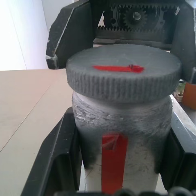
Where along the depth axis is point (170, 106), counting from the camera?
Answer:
Approximately 0.064 m
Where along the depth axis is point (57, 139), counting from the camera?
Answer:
Approximately 0.064 m
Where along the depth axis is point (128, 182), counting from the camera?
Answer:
Approximately 0.072 m
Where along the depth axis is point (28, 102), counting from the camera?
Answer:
Approximately 0.458 m
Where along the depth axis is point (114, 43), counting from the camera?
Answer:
Approximately 0.114 m
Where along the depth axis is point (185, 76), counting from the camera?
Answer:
Approximately 0.062 m
